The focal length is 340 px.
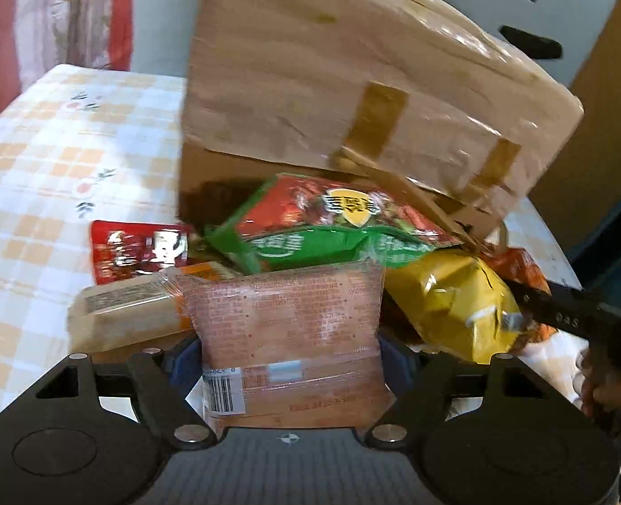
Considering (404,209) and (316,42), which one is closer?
(316,42)

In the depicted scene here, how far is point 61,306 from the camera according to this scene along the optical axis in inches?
7.34

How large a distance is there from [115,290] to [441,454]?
19.0 cm

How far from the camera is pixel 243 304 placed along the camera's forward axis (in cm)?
12.1

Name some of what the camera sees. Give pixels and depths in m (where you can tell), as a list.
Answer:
- yellow bag (455, 305): 0.200 m
- pale orange clear-wrapped snack pack (289, 332)
- brown cardboard box (343, 85): 0.177 m
- small red packet (136, 251): 0.222 m
- beige bar pack (127, 314): 0.168 m

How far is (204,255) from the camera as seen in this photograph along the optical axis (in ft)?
0.80

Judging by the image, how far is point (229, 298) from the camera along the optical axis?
0.395 ft

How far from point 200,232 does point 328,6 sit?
7.44 inches

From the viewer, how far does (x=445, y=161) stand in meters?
0.22

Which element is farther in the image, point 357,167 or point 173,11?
point 173,11

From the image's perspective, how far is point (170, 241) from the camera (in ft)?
0.79

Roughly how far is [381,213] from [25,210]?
29.3 cm

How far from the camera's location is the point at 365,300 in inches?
5.11

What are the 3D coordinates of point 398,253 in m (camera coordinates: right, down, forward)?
(0.050, 0.000, 0.188)

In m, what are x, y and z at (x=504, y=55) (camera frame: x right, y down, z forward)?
(0.116, -0.115, 0.149)

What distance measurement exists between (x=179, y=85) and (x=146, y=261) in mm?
317

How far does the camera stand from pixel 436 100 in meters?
0.18

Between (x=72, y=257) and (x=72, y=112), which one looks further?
(x=72, y=112)
